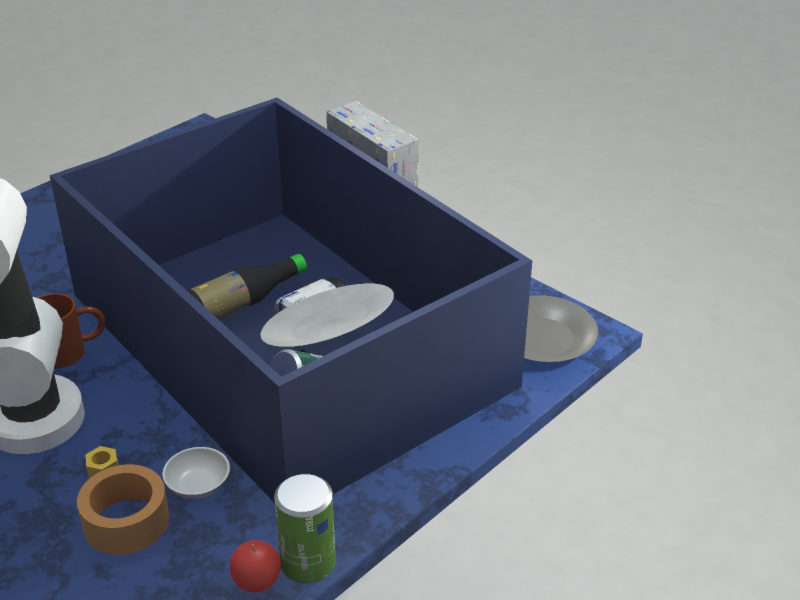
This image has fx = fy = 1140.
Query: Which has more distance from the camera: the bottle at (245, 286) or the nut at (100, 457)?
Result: bottle
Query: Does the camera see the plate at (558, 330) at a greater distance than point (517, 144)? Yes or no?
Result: no
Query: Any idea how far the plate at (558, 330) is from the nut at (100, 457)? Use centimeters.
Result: 69
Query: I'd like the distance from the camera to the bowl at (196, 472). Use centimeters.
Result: 149
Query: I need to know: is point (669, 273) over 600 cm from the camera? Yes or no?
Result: no
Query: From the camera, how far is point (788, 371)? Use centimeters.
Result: 297
